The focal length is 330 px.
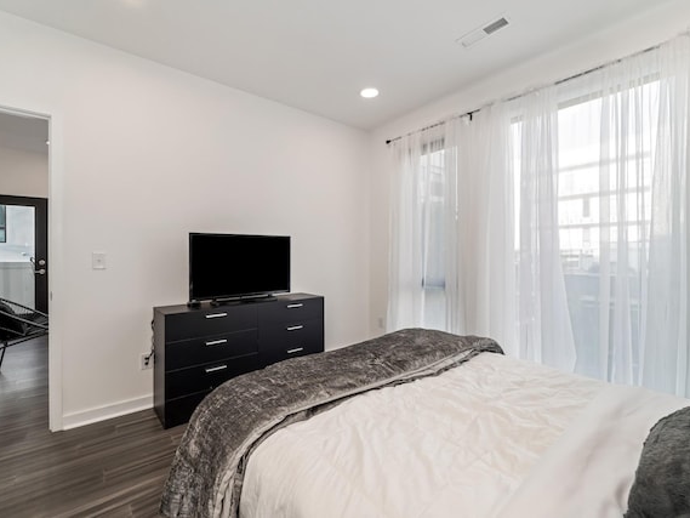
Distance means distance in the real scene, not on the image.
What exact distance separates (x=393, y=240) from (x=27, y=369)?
4.03m

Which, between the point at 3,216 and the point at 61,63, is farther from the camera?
the point at 3,216

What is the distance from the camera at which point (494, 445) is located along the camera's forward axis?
3.44 feet

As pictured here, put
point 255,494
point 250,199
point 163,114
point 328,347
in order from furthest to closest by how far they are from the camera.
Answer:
point 328,347 > point 250,199 > point 163,114 > point 255,494

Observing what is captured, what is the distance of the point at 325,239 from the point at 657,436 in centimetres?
318

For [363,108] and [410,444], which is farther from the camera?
[363,108]

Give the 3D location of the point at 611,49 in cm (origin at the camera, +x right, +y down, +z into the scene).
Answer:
(181, -142, 232)

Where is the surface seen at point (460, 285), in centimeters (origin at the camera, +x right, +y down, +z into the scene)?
(106, 25, 312)

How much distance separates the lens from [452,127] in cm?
321

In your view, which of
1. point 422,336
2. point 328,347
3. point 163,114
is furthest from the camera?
point 328,347

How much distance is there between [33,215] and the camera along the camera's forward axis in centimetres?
498

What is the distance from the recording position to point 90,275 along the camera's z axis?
2386 millimetres

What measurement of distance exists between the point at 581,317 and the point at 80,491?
3.20 m

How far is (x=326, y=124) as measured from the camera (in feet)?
12.5

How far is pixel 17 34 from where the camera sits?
213 cm

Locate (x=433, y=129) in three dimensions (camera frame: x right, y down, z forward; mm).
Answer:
(888, -1307, 3396)

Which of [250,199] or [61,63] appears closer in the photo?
[61,63]

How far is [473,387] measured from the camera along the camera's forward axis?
1503 mm

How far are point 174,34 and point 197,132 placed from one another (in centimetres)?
74

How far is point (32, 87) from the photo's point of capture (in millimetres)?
2176

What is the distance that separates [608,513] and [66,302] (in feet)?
9.77

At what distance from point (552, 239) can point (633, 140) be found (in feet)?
2.52

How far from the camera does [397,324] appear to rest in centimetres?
376
